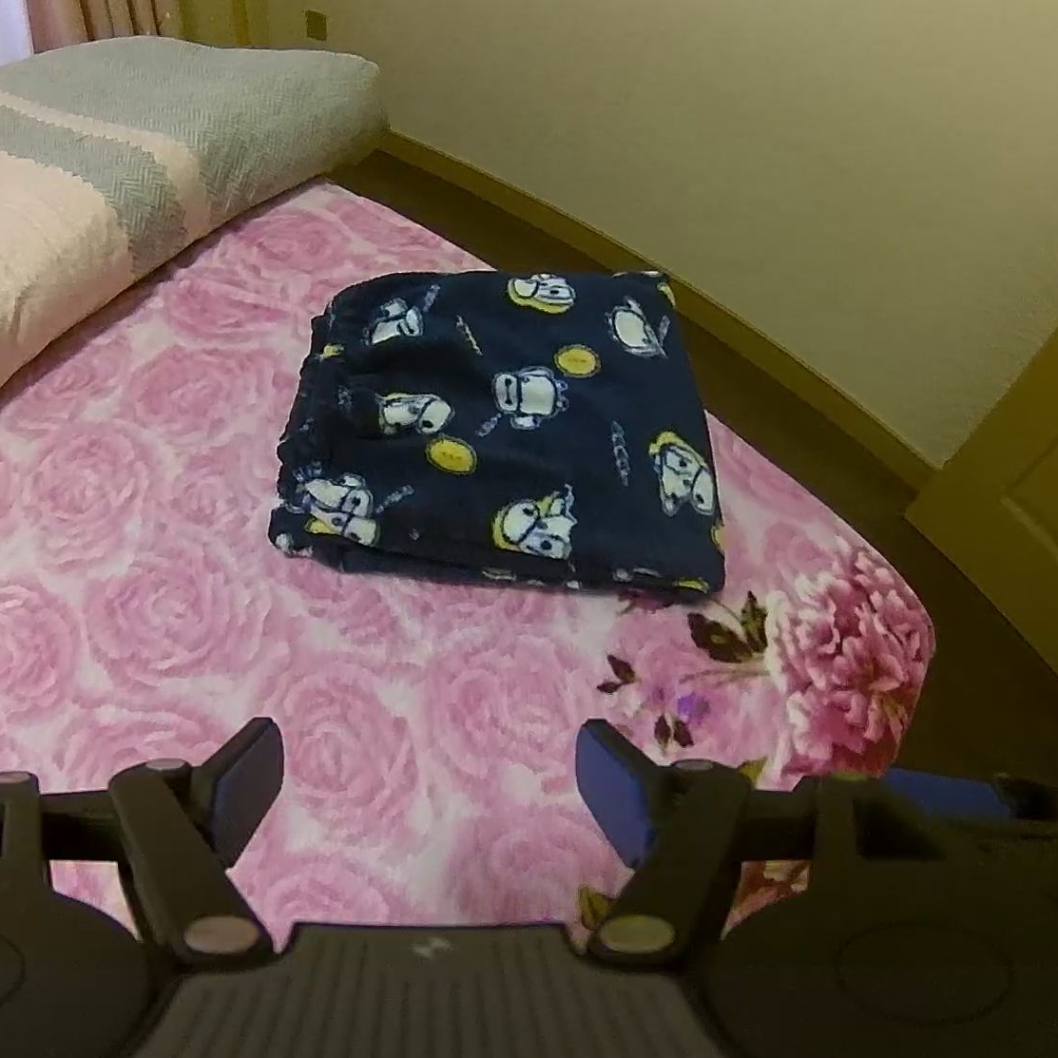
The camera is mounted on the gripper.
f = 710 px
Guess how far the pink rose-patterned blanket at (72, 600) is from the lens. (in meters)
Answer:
0.493 m
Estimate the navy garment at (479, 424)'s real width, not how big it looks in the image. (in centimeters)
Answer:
30.2 cm
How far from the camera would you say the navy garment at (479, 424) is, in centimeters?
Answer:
49.6 cm
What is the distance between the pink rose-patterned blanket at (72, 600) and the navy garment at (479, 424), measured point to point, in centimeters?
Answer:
33.2 cm
